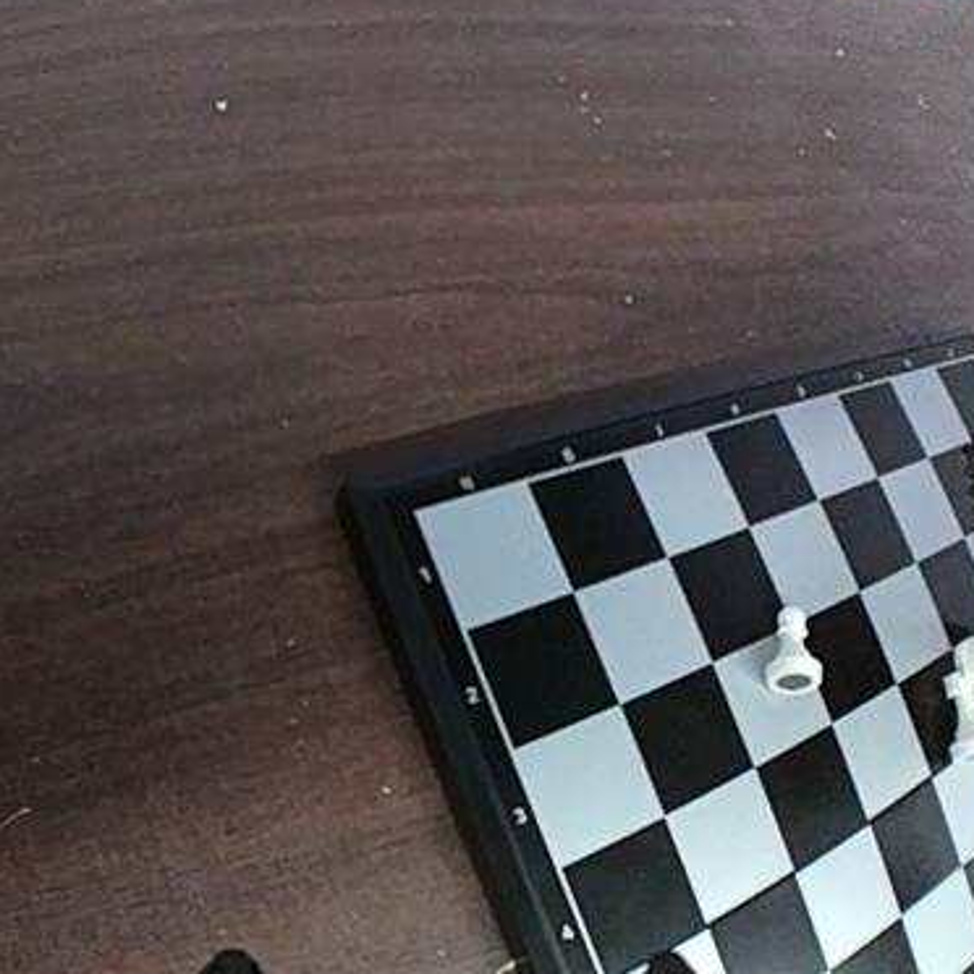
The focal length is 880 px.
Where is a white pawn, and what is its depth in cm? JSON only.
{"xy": [792, 671], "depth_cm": 22.4}
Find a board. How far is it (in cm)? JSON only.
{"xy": [582, 572], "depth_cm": 23.0}
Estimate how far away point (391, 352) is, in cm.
25.6
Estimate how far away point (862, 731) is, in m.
0.239
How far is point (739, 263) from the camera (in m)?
0.312
